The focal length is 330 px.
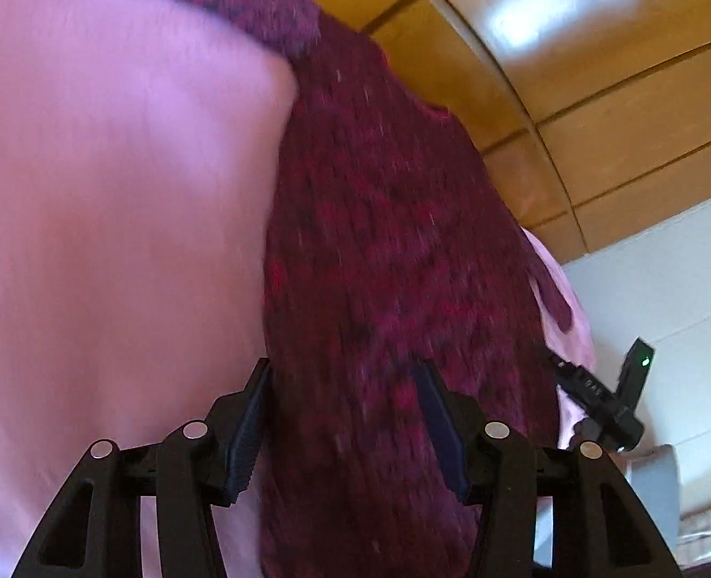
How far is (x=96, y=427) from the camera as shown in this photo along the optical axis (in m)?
0.070

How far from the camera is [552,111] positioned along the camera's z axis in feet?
1.715

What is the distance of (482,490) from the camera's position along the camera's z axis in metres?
0.064

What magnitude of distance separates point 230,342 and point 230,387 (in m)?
0.017

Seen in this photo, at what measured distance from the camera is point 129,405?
0.080m

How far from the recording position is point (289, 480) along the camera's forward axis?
105 millimetres

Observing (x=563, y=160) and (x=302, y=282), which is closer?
(x=302, y=282)

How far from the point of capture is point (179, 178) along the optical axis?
11.6 cm

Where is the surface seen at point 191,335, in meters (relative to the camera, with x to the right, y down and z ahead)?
(-0.056, 0.016, 0.104)

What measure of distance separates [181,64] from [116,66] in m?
0.040

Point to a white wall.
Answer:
(699, 259)

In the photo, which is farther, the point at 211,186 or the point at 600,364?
the point at 600,364

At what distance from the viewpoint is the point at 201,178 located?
0.409 feet

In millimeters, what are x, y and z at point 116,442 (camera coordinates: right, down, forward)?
(-72, 47, 73)

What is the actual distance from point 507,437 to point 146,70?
0.682 feet

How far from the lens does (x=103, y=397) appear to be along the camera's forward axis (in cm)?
7.5

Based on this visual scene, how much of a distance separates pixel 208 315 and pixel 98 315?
0.041 m

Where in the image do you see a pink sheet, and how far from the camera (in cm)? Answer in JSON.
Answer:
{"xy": [89, 205], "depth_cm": 8.6}

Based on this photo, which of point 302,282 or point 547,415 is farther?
point 547,415
